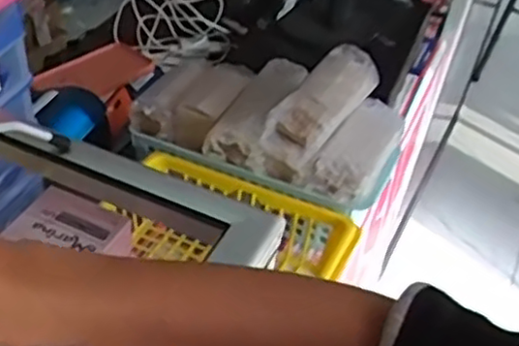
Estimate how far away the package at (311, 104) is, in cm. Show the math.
Endpoints: (363, 52), (263, 169)
Physical size ≈ 16.4 cm
Size in pixels = √((363 − 263)² + (169 − 52)²) = 154 px
Focal length ≈ 690 px
Depth = focal length × physical size / size in pixels = 690 × 16.4 / 154 = 73.5 cm
